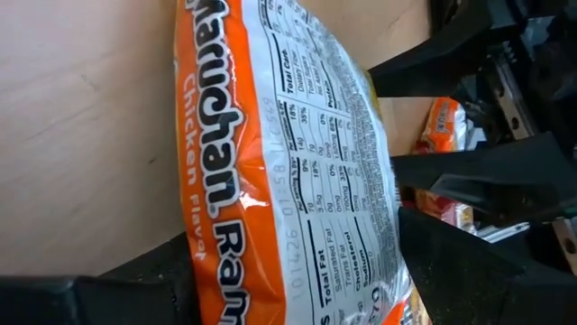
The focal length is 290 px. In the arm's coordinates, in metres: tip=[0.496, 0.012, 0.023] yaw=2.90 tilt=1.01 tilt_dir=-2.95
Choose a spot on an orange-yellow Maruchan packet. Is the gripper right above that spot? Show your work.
Orange-yellow Maruchan packet: at (287, 179)
Spot straight below the gripper: (318, 216)
Gap right in the picture ≈ -0.040 m
Gap up in the picture ≈ 0.016 m
Picture right, in the arm's axes = (cos(yaw), sin(yaw)) = (cos(2.90), sin(2.90)) = (-0.971, 0.239)
Picture up, in the arm's axes = (-sin(yaw), cos(yaw)) = (-0.239, -0.971)
Move = gap right * picture right + gap up * picture up = -0.040 * (-0.971, 0.239) + 0.016 * (-0.239, -0.971) = (0.035, -0.025) m
Target = tip + move = (0.496, 0.012) + (0.035, -0.025) = (0.531, -0.013) m
Distance to move = sqrt(0.035^2 + (-0.025)^2) = 0.043 m
Lined up (within 0.02 m)? 0.043 >= 0.02, so no
